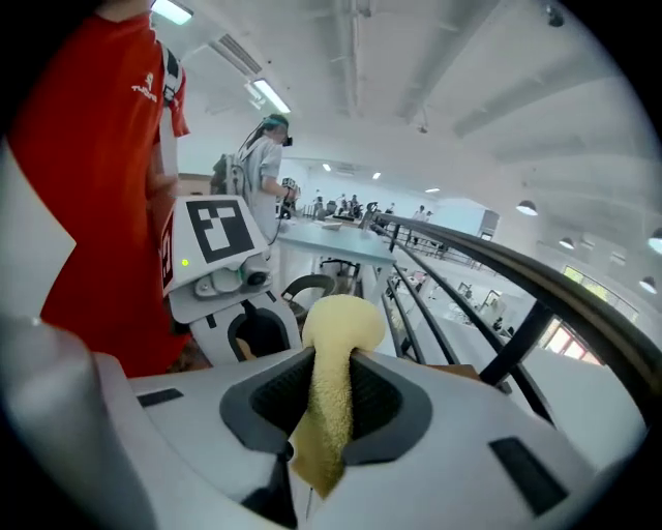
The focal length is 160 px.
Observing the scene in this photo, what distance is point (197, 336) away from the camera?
0.090 m

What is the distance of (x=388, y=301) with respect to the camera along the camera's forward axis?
4.618 ft

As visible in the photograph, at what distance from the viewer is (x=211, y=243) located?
10.4cm

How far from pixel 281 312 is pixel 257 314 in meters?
0.029

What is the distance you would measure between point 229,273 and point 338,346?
105 mm

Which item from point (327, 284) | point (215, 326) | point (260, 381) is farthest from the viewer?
point (327, 284)

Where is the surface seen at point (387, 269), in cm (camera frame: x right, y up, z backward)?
(37.8, -0.3, -99.0)

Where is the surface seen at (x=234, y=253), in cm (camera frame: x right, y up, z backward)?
(-8.0, 1.4, -11.8)

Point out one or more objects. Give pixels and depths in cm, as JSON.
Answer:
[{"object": "cloth", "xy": [334, 393], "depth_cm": 8.4}]

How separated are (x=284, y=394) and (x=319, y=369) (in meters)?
0.028

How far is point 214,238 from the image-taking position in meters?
0.108

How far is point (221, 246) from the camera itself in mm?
111

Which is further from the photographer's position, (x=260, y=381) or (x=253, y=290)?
(x=253, y=290)

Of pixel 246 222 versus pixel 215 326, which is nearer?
pixel 215 326

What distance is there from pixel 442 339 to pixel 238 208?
0.741 metres

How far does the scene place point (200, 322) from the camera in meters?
0.096

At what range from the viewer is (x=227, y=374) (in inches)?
2.19

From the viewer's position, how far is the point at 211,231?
0.349 ft
